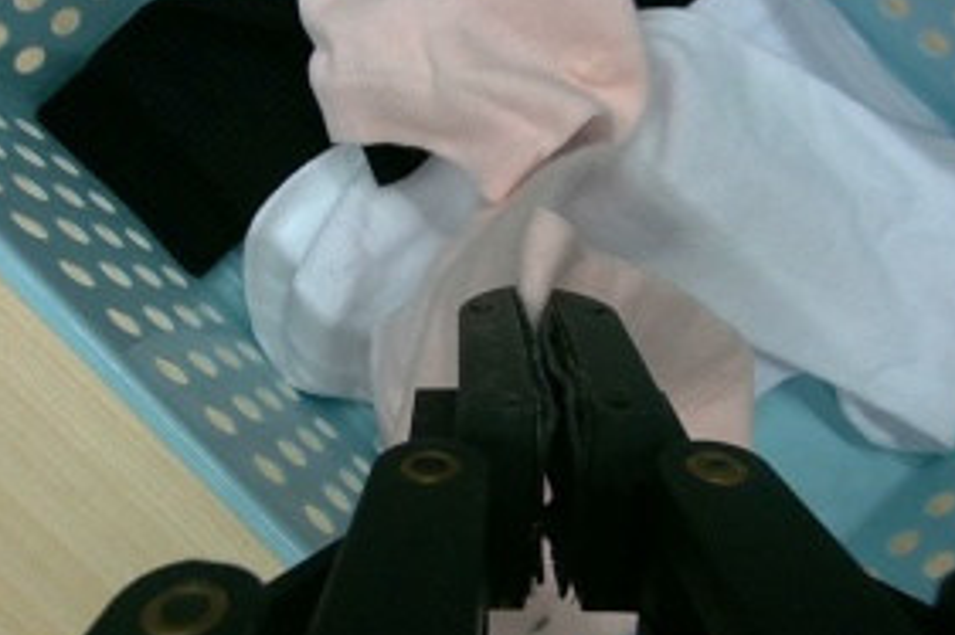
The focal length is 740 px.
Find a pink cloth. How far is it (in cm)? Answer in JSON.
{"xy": [467, 5], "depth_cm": 17.9}
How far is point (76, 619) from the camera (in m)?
0.230
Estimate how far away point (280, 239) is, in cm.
21.6
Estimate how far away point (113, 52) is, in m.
0.220
